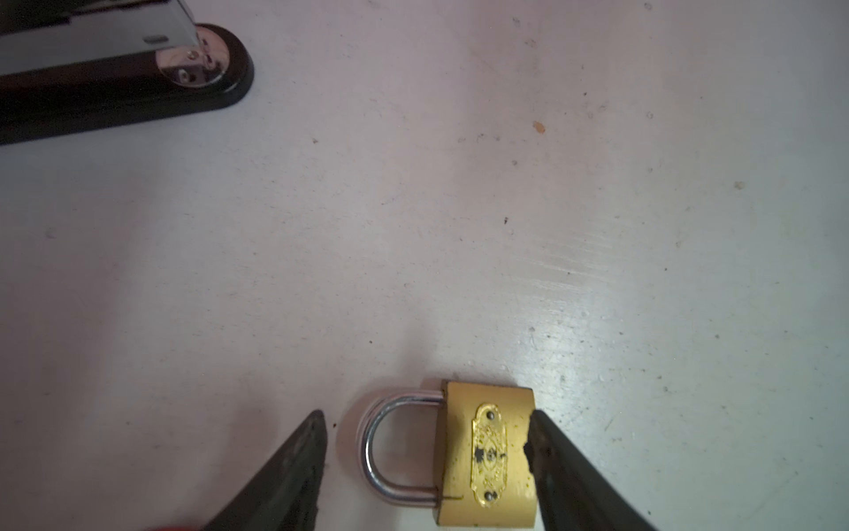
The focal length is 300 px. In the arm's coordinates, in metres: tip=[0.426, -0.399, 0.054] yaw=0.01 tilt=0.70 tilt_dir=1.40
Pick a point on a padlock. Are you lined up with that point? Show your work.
Padlock: at (484, 491)
Spot straight below the gripper: (411, 405)
Offset right in the image ≈ 0.028 m
Offset up in the image ≈ -0.028 m
Image right, in the arm's axes = (cos(yaw), sin(yaw)) = (cos(0.01), sin(0.01)) = (1.000, 0.010)
Image up, in the arm's axes = (-sin(yaw), cos(yaw)) = (-0.010, 1.000)
Move = offset right × image right + offset up × image up = 0.028 × (1.000, 0.010) + (-0.028) × (-0.010, 1.000) = (0.028, -0.028) m
Goal = tip + move = (0.426, -0.399) + (0.028, -0.028) = (0.454, -0.427) m
Length of the move = √(0.028² + (-0.028)²) = 0.040 m
Lined up (within 0.02 m)? 0.040 ≥ 0.02, so no
